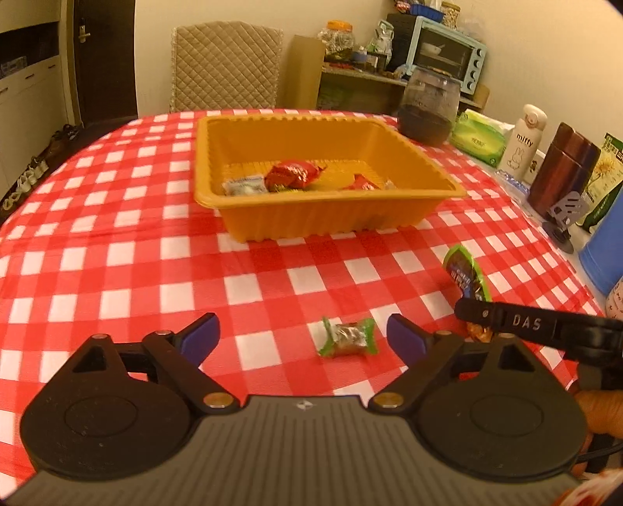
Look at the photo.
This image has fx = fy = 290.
Find the distance between the quilted chair at (226,70) and the orange tray at (295,225). Give it in cm. 99.8
The red wrapped snack at (292,174) or the quilted chair at (226,70): which one is nearer the camera? red wrapped snack
Find the distance between the orange tray at (295,225) and the camera. Give it in cm. 27.0
Find which of the small green-wrapped candy at (347,336) and the surface at (185,195) lies farther from the camera. surface at (185,195)
